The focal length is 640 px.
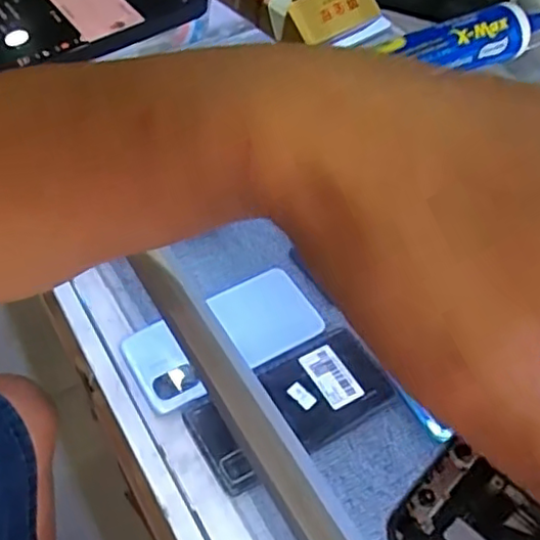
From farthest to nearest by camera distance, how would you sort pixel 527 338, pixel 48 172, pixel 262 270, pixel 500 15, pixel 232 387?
pixel 262 270 > pixel 500 15 > pixel 232 387 > pixel 48 172 > pixel 527 338

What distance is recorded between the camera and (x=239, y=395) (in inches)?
9.80

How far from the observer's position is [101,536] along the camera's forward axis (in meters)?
1.101

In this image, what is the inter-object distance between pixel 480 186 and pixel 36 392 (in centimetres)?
59.7

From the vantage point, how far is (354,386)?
538 millimetres

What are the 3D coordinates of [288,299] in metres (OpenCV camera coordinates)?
(0.014, 0.025, 0.585)

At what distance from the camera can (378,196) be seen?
0.154m

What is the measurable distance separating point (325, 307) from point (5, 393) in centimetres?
33.7

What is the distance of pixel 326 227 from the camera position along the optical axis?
16.0 cm

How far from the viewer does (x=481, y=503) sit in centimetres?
22.9

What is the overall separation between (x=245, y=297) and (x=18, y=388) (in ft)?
0.863

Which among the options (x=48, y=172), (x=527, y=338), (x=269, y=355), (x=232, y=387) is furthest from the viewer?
(x=269, y=355)

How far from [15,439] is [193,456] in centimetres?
21.0

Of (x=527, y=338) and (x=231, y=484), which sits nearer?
(x=527, y=338)

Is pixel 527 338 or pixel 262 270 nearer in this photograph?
pixel 527 338

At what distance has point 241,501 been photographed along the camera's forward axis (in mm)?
485

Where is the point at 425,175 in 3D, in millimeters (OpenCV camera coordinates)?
(34, -22, 151)

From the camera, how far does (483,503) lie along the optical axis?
229mm

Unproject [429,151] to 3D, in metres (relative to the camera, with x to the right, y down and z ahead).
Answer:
(0.035, -0.027, 0.152)

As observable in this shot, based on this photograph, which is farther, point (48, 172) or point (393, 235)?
point (48, 172)

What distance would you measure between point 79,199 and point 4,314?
1.008m

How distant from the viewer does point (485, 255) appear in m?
0.144

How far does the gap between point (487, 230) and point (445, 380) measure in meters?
0.034
